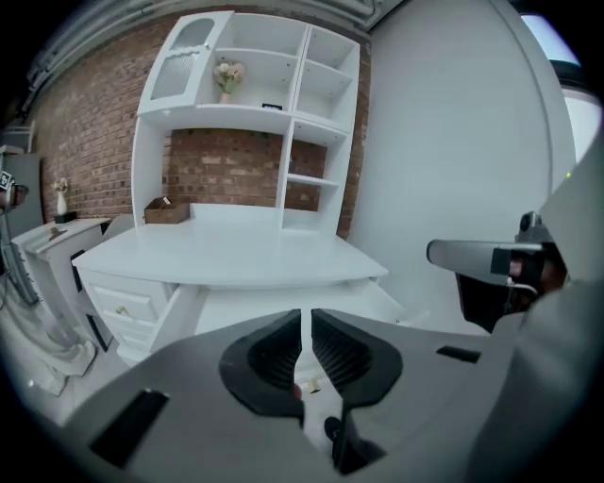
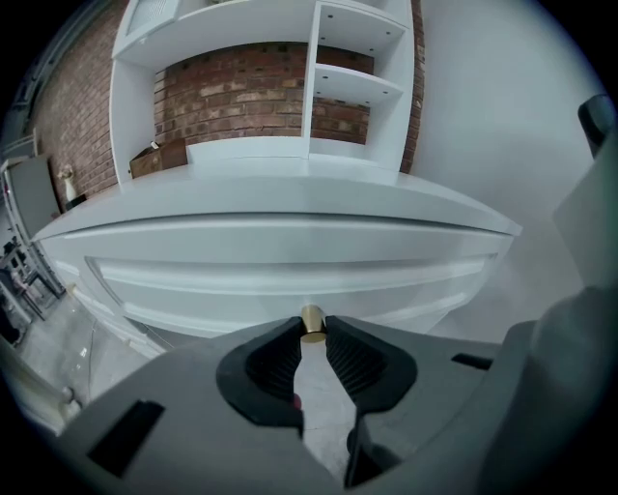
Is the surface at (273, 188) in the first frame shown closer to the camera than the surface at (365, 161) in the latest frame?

Nope.

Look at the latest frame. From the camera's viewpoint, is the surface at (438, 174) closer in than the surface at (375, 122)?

Nope.

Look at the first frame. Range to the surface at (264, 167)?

804 mm.

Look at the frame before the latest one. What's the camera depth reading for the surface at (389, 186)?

770 mm.

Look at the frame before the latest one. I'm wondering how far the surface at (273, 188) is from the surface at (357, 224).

663 mm.

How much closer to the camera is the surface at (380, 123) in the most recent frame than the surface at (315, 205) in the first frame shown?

573 mm.

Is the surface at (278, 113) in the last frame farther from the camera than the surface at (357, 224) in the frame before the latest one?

Nope.

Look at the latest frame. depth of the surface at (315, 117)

514 mm.

